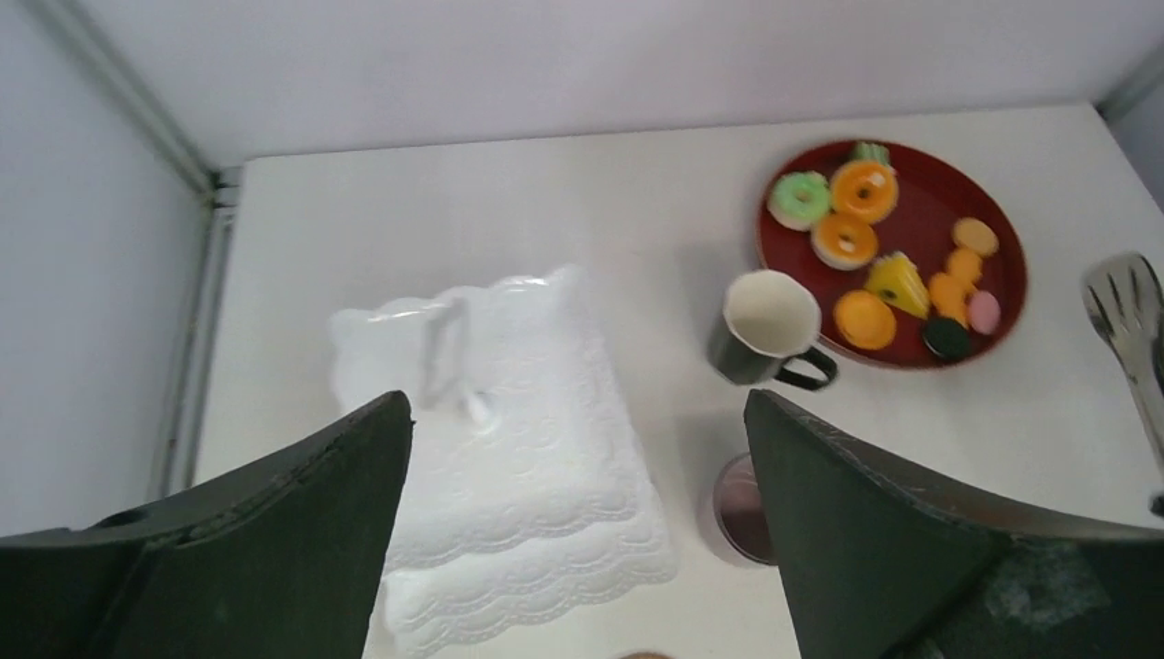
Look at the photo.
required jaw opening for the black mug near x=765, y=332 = 0.088 m.
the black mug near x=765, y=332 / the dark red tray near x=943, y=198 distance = 0.348 m.
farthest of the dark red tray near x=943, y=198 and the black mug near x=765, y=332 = The dark red tray.
